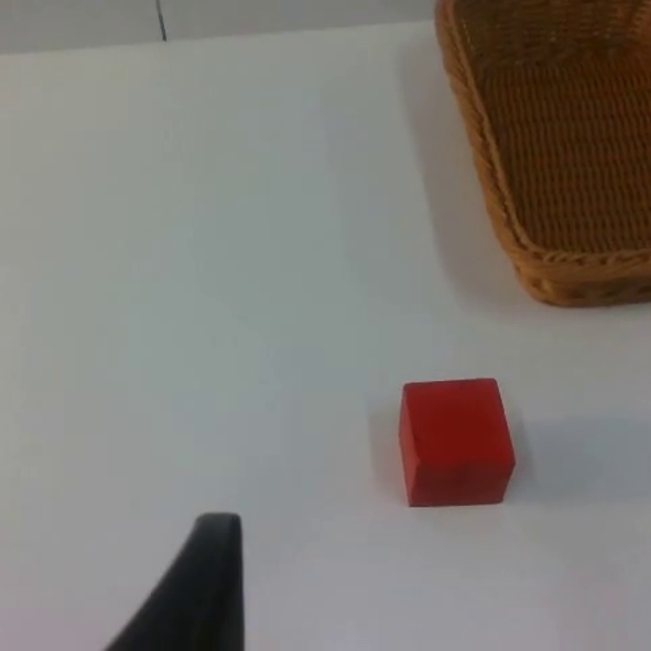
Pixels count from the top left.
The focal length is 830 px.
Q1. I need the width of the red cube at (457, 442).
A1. 5.7 cm

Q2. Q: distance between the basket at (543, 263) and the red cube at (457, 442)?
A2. 12.0 cm

